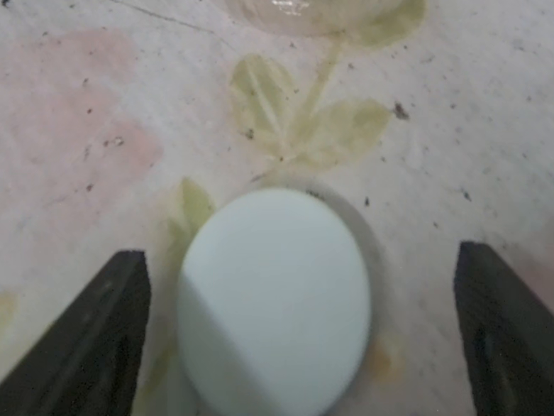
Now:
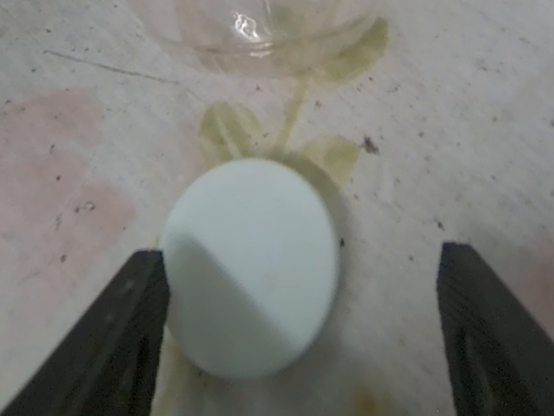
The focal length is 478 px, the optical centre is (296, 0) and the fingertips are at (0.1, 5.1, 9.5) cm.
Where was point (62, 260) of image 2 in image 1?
[88, 189]
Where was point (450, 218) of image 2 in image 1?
[477, 190]
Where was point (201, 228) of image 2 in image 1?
[226, 175]
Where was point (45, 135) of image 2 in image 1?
[79, 69]
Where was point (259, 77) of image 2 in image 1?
[294, 34]
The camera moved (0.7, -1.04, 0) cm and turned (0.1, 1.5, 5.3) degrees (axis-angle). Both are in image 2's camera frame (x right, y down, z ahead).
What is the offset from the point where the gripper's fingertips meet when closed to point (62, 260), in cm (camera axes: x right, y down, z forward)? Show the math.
Same point in image 1: (88, 189)
Lens distortion: small, but non-square pixels can throw off triangulation
Depth by eye ≈ 11.3 cm
Right of the camera ≈ -5.6 cm
Down from the camera ≈ 5.8 cm
From the fingertips = (right, down, depth) - fingertips = (-5.6, 5.8, 11.3) - (0.1, 5.1, 9.5) = (-5.7, 0.7, 1.8) cm
If I closed now, would that point be between the fingertips? no
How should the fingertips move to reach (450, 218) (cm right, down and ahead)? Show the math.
Same point in image 1: (477, 190)
Lens distortion: small
Corrected for the turn = (477, 190) rotated by (-0.1, -1.5, -5.3) degrees = (480, 172)
Disparity in y = 172 - 218 = -46 px
Pixels from centre = 172 - 0 = 172 px
Depth = (focal length · move down - pixels from centre · move ahead) / disparity = (478 · (-1.04) - 172 · 0) / (-46) = (-497.12 - 0) / (-46) = -497.12 / (-46) = 10.8 cm
Right of the camera ≈ 3.5 cm
Down from the camera ≈ 4.6 cm
From the fingertips = (right, down, depth) - fingertips = (3.5, 4.6, 10.8) - (0.1, 5.1, 9.5) = (3.4, -0.5, 1.3) cm
If I closed now, would that point be between the fingertips? maybe
